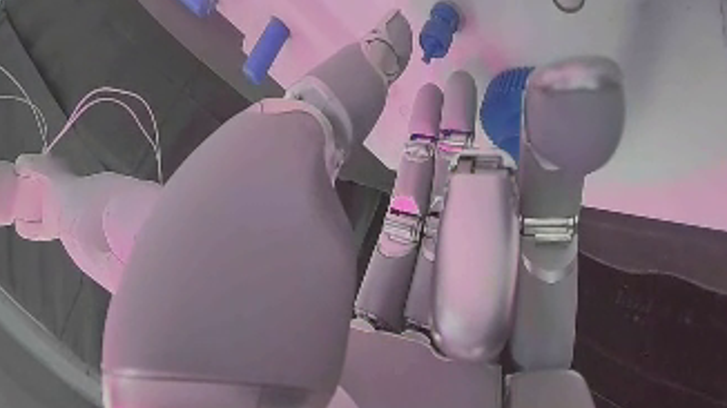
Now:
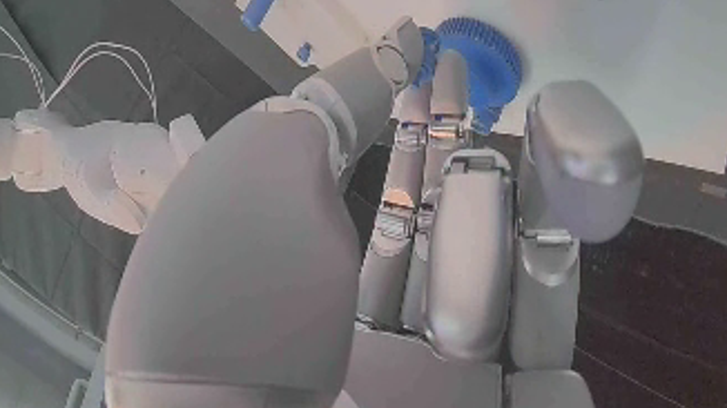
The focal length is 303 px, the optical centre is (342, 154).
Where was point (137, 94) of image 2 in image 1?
[144, 143]
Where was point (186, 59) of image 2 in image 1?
[200, 102]
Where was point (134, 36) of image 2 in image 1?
[148, 78]
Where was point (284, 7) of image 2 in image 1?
[294, 53]
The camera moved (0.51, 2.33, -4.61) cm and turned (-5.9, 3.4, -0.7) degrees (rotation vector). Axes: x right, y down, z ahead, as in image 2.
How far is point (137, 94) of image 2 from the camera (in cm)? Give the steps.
In image 1: (144, 143)
Lens distortion: too large to triangulate
Depth by eye ~ 106.1 cm
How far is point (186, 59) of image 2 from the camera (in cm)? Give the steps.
In image 1: (200, 102)
Lens distortion: too large to triangulate
Depth by eye ~ 111.9 cm
